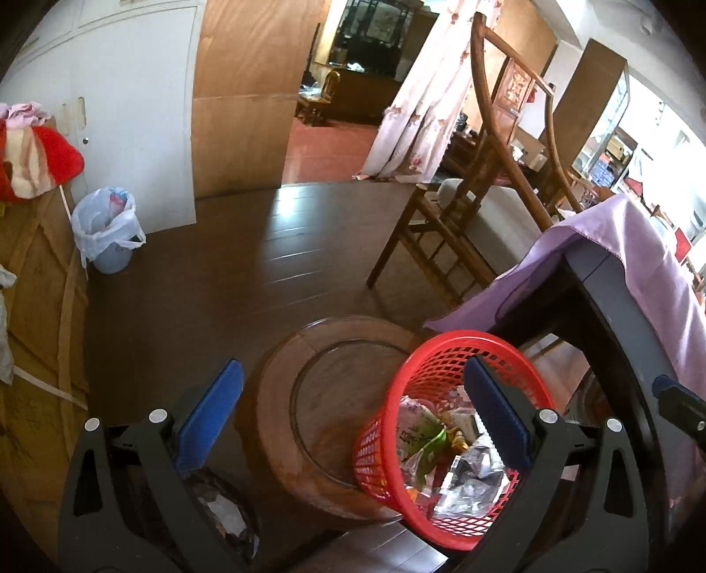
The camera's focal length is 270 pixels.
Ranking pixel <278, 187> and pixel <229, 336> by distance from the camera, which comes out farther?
Pixel <278, 187>.

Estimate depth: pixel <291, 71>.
Around 95.7 cm.

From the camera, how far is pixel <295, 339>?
Around 39.3 cm.

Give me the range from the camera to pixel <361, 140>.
Around 239.1 cm.

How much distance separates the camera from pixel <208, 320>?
Around 75.4 cm.

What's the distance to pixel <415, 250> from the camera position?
Around 77.5 cm.

